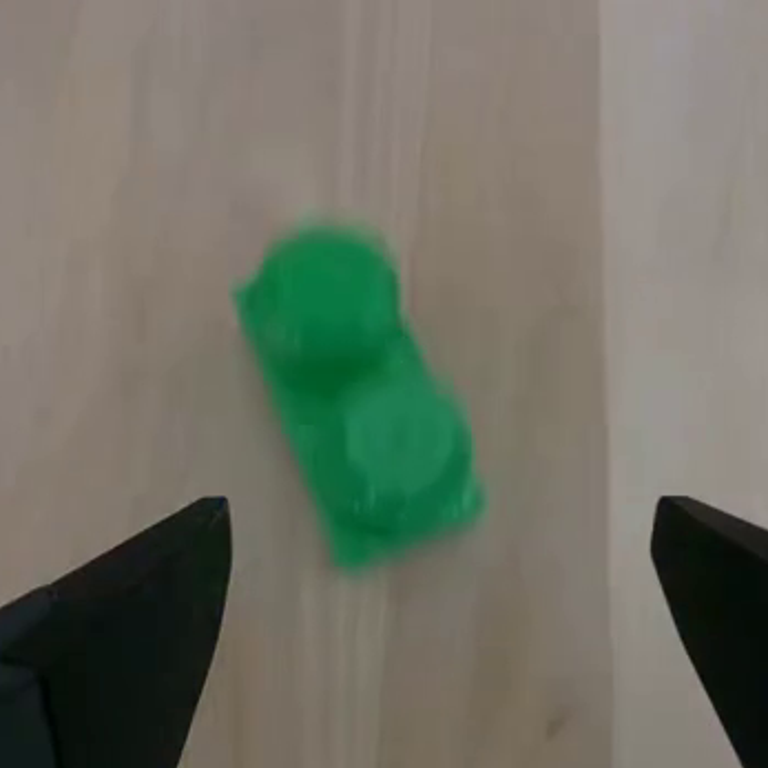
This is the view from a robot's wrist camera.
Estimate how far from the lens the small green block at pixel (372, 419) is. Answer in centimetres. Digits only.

12.3

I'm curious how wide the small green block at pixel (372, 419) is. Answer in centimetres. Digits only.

2.9

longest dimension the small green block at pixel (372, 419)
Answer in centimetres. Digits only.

6.4

